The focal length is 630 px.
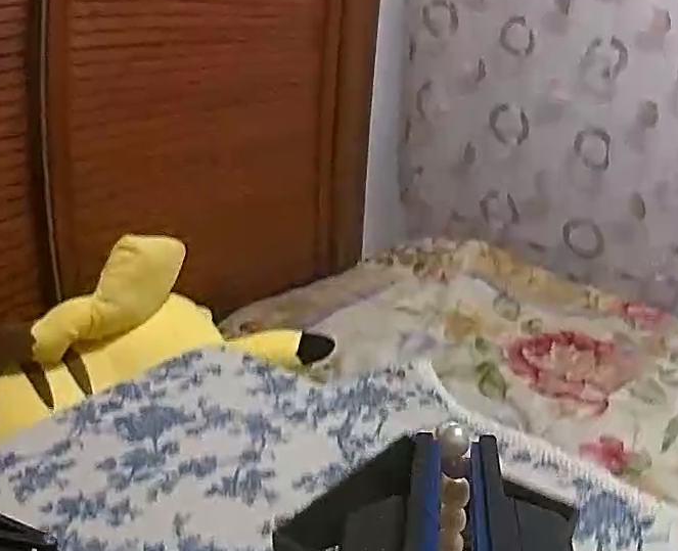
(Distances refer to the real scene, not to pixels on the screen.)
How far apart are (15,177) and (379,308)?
0.752 meters

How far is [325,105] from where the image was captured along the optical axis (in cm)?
143.1

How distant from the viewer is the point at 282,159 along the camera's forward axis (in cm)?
137.0

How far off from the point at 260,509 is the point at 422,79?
2.148m

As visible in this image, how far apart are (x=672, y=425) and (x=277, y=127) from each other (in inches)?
38.87

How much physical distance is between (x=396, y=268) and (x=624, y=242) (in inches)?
39.42

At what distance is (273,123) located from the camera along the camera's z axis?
4.329 ft

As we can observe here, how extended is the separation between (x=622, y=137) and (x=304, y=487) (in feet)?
6.166

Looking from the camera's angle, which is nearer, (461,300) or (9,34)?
(9,34)

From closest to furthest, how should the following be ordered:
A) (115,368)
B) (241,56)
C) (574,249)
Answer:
(115,368)
(241,56)
(574,249)

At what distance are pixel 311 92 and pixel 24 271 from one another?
0.746 metres

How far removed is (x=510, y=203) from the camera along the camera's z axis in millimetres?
2246

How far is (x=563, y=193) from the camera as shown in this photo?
6.913 ft

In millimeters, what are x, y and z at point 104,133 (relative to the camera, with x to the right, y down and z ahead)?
(-396, -234, 983)

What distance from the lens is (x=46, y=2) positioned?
82.0 centimetres

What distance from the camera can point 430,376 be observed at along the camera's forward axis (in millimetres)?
1028

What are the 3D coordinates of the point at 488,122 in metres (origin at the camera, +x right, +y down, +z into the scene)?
(0.532, -0.565, 2.212)

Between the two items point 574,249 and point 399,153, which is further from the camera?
point 399,153

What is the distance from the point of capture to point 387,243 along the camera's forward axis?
8.546ft

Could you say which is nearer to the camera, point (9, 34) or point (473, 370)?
point (9, 34)

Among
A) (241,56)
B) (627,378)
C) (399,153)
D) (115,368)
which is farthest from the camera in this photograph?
(399,153)

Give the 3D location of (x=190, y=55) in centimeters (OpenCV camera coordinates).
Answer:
(-28.2, -39.7, 108.5)

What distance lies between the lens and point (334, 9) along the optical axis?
134.3cm
